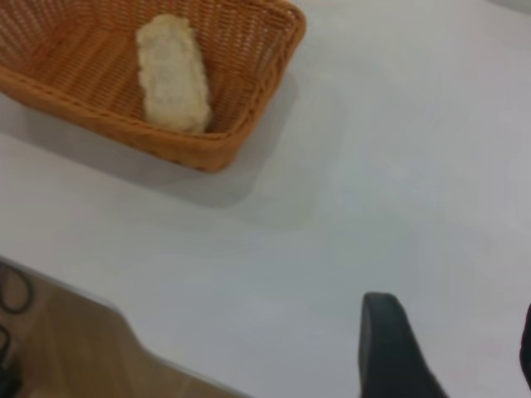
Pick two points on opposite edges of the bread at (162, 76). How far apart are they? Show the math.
Physical span: about 6.3 cm
Endpoints: (138, 81), (204, 69)
Span in the image = sqrt((204 - 138)^2 + (81 - 69)^2) = 67 px
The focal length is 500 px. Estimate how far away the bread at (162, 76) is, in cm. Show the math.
Depth = focal length * physical span / span in the image = 500 * 6.3 / 67 = 47.0 cm
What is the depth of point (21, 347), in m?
1.237
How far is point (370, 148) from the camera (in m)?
0.524
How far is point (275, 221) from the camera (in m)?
0.469
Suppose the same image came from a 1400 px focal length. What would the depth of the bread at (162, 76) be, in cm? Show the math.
Depth = focal length * physical span / span in the image = 1400 * 6.3 / 67 = 131.6 cm
